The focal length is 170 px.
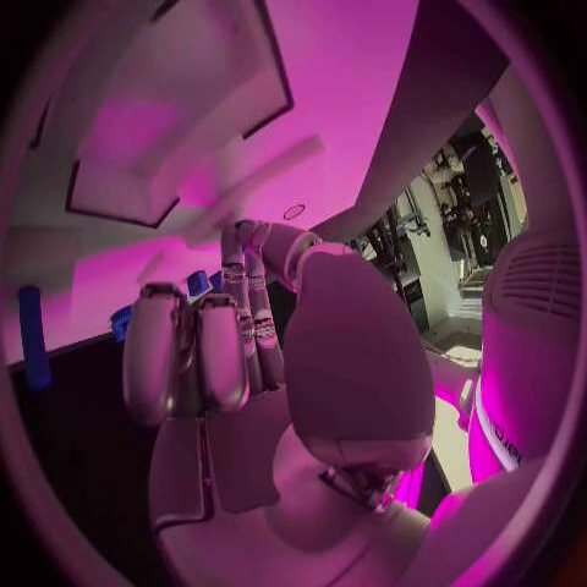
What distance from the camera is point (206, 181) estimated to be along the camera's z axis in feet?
0.231

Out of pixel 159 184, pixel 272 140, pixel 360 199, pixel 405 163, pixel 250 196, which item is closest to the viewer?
pixel 159 184

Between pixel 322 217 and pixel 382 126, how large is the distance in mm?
135

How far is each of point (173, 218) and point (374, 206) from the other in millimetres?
334

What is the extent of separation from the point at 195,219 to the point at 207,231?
0.063ft

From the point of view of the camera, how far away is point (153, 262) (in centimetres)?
10.4

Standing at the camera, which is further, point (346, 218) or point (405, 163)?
point (346, 218)

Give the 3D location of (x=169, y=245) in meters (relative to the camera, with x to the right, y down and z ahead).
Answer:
(-0.088, -0.028, 0.099)

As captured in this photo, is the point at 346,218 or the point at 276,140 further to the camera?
the point at 346,218

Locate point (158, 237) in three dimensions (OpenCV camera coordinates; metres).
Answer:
(-0.086, -0.029, 0.085)

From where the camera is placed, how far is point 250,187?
92 mm

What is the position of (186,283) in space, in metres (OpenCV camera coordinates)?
(-0.122, -0.009, 0.172)

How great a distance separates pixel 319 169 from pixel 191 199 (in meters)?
0.092

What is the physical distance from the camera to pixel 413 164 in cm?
16.2

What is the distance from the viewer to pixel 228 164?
6.9cm

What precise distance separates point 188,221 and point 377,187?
0.234 meters

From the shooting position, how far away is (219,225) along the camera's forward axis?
113mm

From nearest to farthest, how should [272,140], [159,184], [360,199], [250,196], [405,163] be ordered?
[159,184]
[272,140]
[250,196]
[405,163]
[360,199]

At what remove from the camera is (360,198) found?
0.709 feet

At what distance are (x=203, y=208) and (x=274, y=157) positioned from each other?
49 mm

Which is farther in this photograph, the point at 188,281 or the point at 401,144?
the point at 188,281

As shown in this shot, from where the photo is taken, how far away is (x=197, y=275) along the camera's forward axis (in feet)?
0.529

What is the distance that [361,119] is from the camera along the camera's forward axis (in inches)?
2.95
